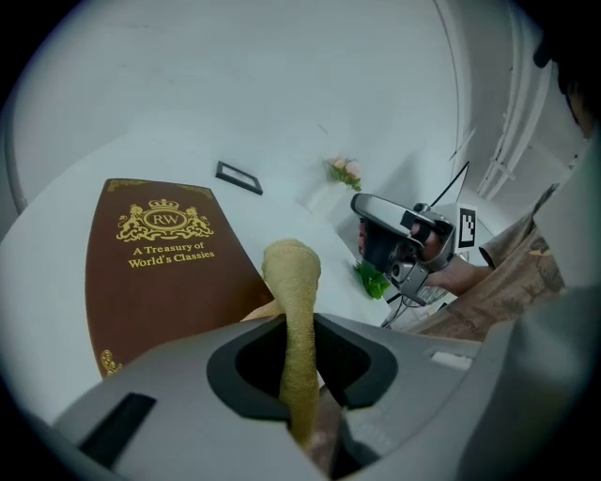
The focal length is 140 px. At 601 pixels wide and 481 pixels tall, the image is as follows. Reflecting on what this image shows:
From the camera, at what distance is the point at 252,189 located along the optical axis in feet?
1.39

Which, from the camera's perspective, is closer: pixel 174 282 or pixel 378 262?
pixel 174 282

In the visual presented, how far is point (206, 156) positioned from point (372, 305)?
29.02 inches

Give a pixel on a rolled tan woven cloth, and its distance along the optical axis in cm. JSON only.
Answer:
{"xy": [293, 302], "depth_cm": 9.9}

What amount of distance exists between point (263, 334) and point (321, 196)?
2.208 ft

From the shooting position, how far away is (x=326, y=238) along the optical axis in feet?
1.87

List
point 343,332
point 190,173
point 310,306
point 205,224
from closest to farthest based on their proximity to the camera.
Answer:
point 343,332
point 310,306
point 205,224
point 190,173

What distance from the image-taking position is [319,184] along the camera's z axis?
660 millimetres

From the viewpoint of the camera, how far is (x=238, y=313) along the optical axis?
0.11 meters

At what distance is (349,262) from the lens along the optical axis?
0.55 m

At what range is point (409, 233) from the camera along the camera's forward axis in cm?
14.1

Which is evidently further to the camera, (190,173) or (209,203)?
(190,173)

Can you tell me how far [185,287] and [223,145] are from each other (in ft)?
1.57

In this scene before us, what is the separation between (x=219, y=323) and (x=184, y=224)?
109 millimetres

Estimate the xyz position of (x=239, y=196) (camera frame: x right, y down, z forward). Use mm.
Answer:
(-165, -121, 359)

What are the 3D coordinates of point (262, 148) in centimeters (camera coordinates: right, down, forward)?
(-13.5, -32.7, 44.2)

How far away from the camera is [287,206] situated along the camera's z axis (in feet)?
1.78

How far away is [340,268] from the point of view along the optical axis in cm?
45.5
